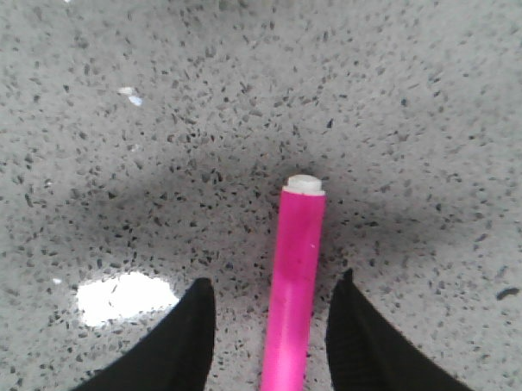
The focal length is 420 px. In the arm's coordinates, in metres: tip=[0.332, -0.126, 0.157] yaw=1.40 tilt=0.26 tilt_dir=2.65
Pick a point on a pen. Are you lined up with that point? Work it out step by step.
Pen: pixel (295, 292)
Spot straight below the gripper: (262, 262)
Error right in the picture ≈ 0.011 m
Error up in the picture ≈ -0.007 m
Picture right, in the arm's axes = (cos(yaw), sin(yaw)) = (cos(1.40), sin(1.40)) = (0.170, 0.985)
Picture up, in the arm's axes = (-sin(yaw), cos(yaw)) = (-0.985, 0.170)
Move = error right · picture right + error up · picture up = 0.011 · (0.170, 0.985) + (-0.007) · (-0.985, 0.170) = (0.009, 0.010) m
Target = tip + move = (0.332, -0.126) + (0.009, 0.010) = (0.341, -0.116) m
Distance to move = √(0.009² + 0.010²) = 0.013 m
Lined up (within 0.02 m)? 0.013 < 0.02, so yes
